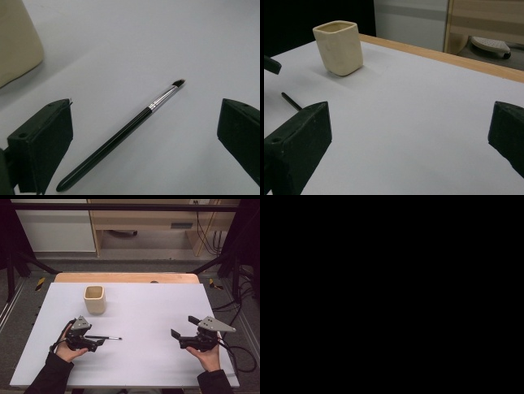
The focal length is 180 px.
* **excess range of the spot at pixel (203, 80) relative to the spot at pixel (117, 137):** 41 mm
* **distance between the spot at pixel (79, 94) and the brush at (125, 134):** 64 mm
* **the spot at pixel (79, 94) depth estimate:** 182 mm
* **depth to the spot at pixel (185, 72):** 205 mm
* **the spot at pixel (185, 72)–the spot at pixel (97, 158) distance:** 134 mm
